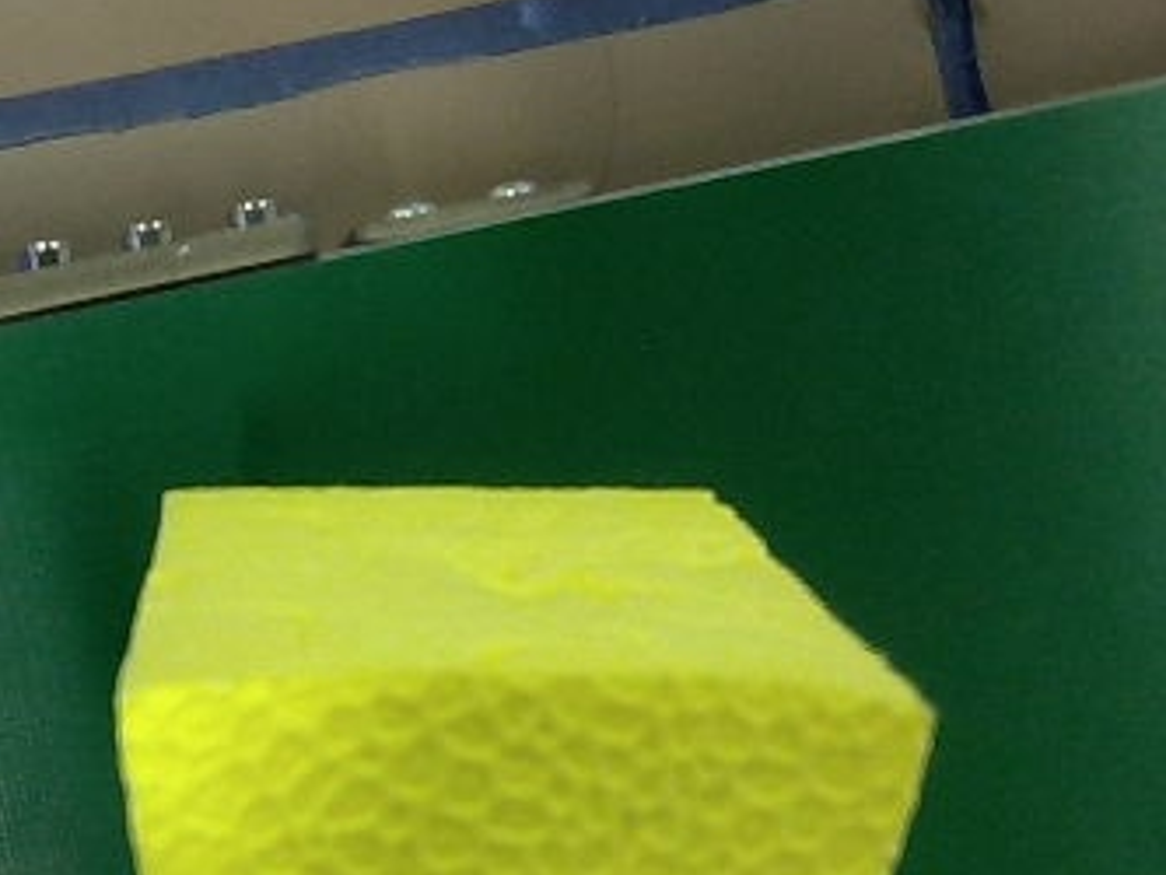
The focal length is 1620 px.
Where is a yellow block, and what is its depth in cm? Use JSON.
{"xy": [523, 785], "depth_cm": 12.6}
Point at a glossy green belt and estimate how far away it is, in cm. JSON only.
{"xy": [1076, 390], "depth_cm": 22.2}
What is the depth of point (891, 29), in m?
0.295
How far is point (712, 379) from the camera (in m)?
0.217
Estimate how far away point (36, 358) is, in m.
0.209
